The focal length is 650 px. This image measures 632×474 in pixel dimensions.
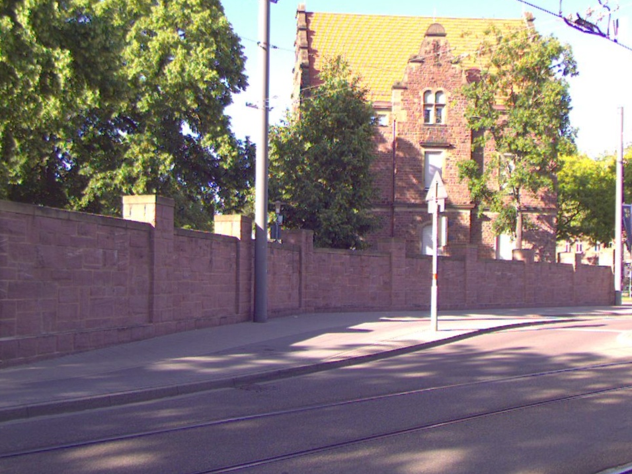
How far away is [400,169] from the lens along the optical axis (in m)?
44.3

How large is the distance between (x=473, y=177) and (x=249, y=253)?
2564cm

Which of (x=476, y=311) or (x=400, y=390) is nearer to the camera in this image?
(x=400, y=390)

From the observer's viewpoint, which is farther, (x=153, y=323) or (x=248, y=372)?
(x=153, y=323)

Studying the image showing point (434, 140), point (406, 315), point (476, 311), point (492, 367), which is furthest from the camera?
point (434, 140)

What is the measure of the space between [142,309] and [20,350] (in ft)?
11.4

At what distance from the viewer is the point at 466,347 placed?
1357 cm

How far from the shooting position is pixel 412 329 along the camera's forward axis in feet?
52.8

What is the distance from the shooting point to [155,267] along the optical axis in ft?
41.9

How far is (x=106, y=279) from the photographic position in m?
11.4

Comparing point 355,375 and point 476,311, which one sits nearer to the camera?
point 355,375

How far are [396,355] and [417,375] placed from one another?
7.15 ft

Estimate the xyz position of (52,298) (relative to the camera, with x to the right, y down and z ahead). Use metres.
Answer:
(-4.18, 0.93, 10.00)

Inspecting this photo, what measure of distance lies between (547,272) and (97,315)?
2696cm

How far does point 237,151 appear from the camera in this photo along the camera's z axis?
32.9 m

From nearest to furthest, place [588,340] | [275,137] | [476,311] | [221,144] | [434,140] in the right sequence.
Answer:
[588,340] < [476,311] < [275,137] < [221,144] < [434,140]

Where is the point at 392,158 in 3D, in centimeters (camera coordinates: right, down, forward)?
(501, -497, 4430)

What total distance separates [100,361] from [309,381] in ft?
10.1

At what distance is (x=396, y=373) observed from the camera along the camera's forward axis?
9.89 metres

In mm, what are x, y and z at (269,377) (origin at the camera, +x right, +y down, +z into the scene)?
(-690, 1979, 9432)

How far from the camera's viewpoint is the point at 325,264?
22322mm

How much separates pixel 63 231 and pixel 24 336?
1.80 metres

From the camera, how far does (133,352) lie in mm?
10229
